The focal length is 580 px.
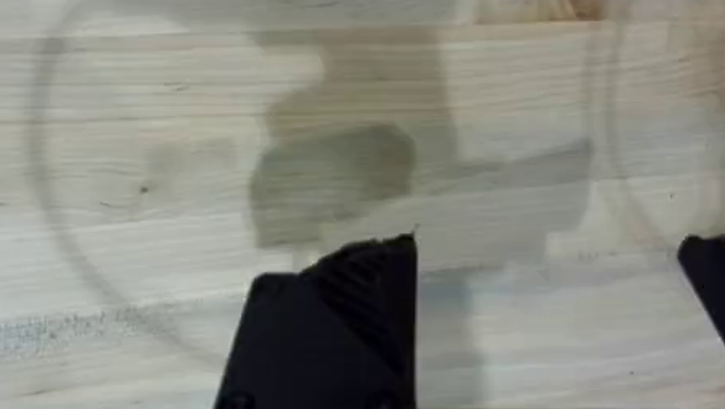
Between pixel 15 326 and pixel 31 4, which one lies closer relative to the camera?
pixel 31 4

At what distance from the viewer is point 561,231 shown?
34.4cm

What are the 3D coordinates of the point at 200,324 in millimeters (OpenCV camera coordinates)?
(-89, 66, 333)

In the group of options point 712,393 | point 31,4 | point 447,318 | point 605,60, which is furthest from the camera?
point 712,393

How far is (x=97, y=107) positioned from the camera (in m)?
0.299

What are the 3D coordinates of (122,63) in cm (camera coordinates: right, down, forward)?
(-11.5, -6.8, 29.5)

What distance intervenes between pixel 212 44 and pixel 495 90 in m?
0.149

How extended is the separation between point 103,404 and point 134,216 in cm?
11.0

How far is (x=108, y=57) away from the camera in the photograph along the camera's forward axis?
0.294m

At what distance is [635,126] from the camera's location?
0.332 metres

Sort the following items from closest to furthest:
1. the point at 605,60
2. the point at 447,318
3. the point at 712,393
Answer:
the point at 605,60 → the point at 447,318 → the point at 712,393

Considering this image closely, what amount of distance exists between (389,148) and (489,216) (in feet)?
0.235

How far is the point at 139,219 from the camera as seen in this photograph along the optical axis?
12.39 inches

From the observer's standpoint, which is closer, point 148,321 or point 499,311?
point 148,321

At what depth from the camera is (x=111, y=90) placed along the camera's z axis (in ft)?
0.977

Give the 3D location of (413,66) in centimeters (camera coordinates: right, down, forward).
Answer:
(2.8, -7.3, 31.0)

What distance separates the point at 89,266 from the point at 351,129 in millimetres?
153

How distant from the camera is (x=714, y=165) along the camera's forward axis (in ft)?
1.130

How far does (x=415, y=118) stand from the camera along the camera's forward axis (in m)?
0.317

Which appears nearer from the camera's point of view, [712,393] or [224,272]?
[224,272]

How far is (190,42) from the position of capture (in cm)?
29.6

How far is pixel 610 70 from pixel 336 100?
0.156 m

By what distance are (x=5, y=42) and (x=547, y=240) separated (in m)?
0.297
